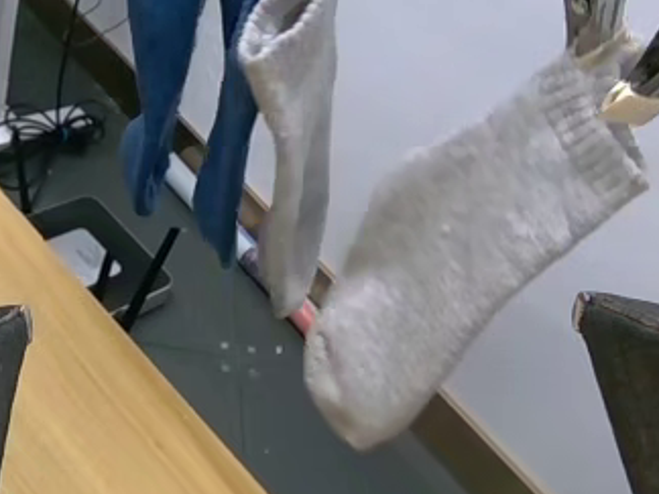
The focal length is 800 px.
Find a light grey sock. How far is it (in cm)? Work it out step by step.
Position in the image: (489, 204)
Edge pixels: (310, 389), (600, 98)
Size in pixels = √((600 − 310)² + (389 − 98)²) = 411 px
Actual size ≈ 15.5 cm
Distance = focal length × actual size / size in pixels = 800 × 15.5 / 411 = 30.2 cm
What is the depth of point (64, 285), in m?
0.365
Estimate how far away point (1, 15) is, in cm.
130.7
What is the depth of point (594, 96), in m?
0.252
